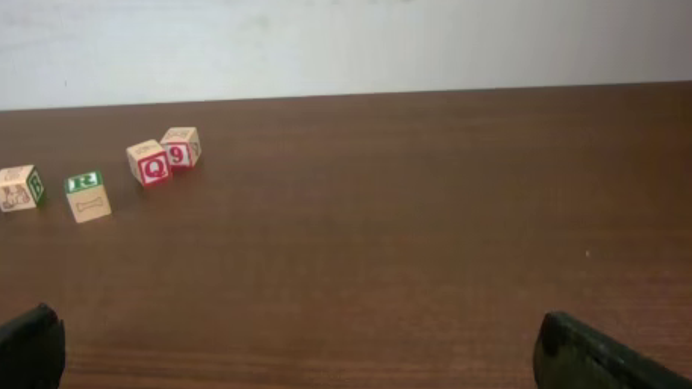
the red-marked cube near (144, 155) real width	4 cm.
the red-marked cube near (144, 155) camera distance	46 cm.
